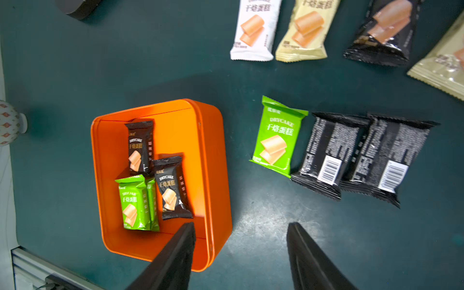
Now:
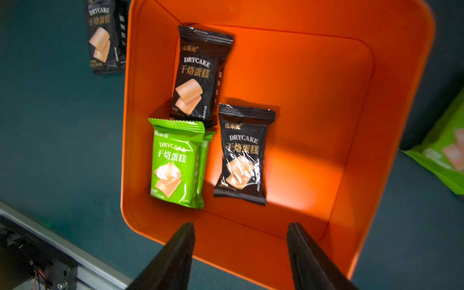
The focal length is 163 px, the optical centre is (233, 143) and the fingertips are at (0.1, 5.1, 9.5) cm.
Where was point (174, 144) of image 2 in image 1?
[129, 191]
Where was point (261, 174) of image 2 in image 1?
[183, 197]
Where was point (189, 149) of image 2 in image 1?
[137, 192]
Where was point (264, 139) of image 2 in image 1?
[176, 174]
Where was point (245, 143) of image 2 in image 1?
[167, 180]
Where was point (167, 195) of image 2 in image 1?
[132, 225]
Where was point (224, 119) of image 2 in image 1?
[156, 168]
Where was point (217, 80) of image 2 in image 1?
[148, 147]
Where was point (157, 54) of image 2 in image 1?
[113, 143]
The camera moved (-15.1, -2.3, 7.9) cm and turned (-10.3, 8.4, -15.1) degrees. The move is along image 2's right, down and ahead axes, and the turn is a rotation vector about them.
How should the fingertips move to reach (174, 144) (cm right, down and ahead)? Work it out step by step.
Same point in image 1: (129, 191)
Lens distortion: small
With the camera's turn undone = (129, 191) rotated by (10.3, -8.4, 15.1) degrees = (89, 130)
Parallax in x = 89 - 174 = -85 px
Pixels from centre = 89 - 233 = -144 px
Depth = (focal length × move right - pixels from centre × move ahead) / parallax = (163 × (-15.1) - (-144) × 7.9) / (-85) = (-2461.3 - (-1137.6)) / (-85) = -1323.7 / (-85) = 15.6 cm
Right of the camera = (x - centre x) × depth / focal length = (174 - 233) × 15.6 / 163 = -5.6 cm
Down from the camera = (y - centre y) × depth / focal length = (144 - 143) × 15.6 / 163 = 0.1 cm
Offset = (right, down, depth) - fingertips = (-5.6, 0.1, 15.6) - (0.1, 5.1, 9.5) = (-5.7, -5.0, 6.1) cm
If I closed now, would that point be between the fingertips? no
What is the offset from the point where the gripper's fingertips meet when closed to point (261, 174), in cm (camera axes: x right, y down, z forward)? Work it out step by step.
Same point in image 1: (183, 197)
Lens distortion: small
With the camera's turn undone = (183, 197) rotated by (10.3, -8.4, 15.1) degrees = (149, 150)
Parallax in x = 149 - 261 = -112 px
Pixels from centre = 149 - 233 = -84 px
Depth = (focal length × move right - pixels from centre × move ahead) / parallax = (163 × (-15.1) - (-84) × 7.9) / (-112) = (-2461.3 - (-663.6)) / (-112) = -1797.7 / (-112) = 16.1 cm
Right of the camera ≈ 2.8 cm
Down from the camera ≈ 2.9 cm
Offset = (right, down, depth) - fingertips = (2.8, 2.9, 16.1) - (0.1, 5.1, 9.5) = (2.7, -2.2, 6.6) cm
If I closed now, would that point be between the fingertips? no
